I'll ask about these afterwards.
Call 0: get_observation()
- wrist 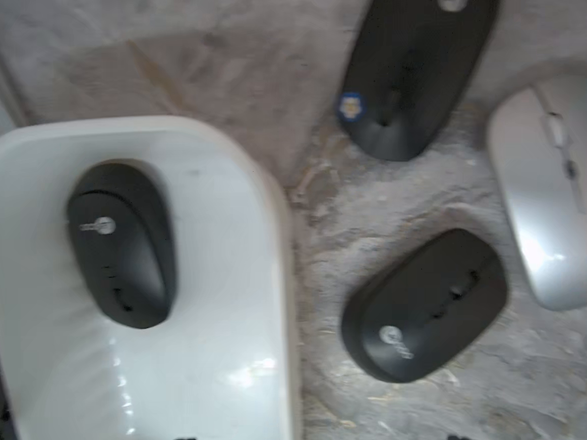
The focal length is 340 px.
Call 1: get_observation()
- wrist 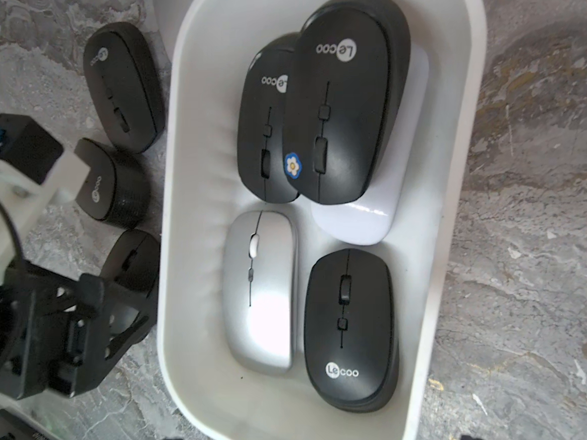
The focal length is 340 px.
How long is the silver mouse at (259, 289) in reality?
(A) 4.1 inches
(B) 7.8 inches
A
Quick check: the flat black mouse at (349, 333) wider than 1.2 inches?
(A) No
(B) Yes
B
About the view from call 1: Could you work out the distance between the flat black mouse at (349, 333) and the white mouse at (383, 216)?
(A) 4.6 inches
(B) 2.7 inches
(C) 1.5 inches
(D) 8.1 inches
B
